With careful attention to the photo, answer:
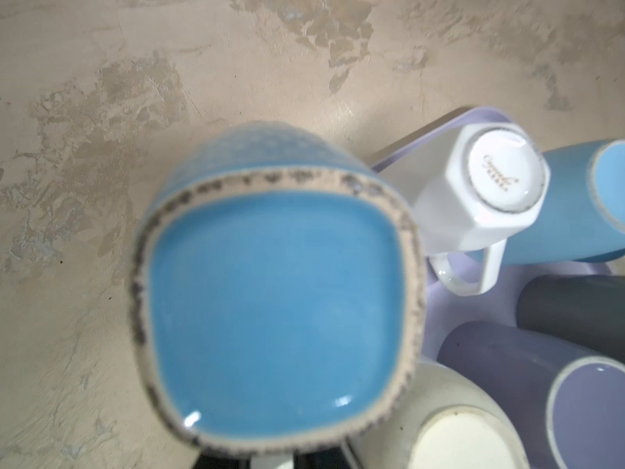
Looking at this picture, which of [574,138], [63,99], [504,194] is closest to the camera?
[504,194]

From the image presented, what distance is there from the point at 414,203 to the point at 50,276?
298 mm

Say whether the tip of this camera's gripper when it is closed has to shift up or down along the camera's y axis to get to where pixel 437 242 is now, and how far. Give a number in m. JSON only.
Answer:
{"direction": "up", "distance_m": 0.043}

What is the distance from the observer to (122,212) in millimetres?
221

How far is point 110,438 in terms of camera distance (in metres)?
0.20

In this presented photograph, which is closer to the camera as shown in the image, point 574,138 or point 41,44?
point 41,44

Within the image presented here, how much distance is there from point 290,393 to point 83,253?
25.2 cm

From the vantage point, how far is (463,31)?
31.5 centimetres

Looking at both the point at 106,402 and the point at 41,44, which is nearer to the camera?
the point at 106,402

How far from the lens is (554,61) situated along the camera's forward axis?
0.33 metres

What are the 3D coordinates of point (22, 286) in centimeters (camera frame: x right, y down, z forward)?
(-25.0, 4.2, 19.7)

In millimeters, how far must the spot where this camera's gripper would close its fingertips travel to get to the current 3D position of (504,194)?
150

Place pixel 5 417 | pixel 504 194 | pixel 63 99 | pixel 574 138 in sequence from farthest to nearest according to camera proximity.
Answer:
pixel 574 138 → pixel 63 99 → pixel 5 417 → pixel 504 194

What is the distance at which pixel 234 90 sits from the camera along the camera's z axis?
256 millimetres

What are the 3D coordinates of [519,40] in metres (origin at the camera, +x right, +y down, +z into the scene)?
(0.233, -0.207, 0.326)

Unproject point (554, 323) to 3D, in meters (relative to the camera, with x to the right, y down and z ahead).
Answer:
(0.195, 0.067, 0.245)

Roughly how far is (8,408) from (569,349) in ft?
1.35

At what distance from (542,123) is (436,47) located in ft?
0.45

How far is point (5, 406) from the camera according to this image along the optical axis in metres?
0.18

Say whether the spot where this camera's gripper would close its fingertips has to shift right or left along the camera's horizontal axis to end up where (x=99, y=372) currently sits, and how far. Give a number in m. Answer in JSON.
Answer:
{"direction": "left", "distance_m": 0.165}

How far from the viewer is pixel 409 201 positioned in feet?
0.59

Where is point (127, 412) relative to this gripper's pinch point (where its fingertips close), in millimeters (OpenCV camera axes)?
(-139, 89, 107)

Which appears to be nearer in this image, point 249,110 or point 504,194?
point 504,194

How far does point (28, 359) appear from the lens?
0.19 m

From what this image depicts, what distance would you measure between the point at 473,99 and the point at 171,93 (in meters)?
0.32

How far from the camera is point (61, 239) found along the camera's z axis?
0.21 m

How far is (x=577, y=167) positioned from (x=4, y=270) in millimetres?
434
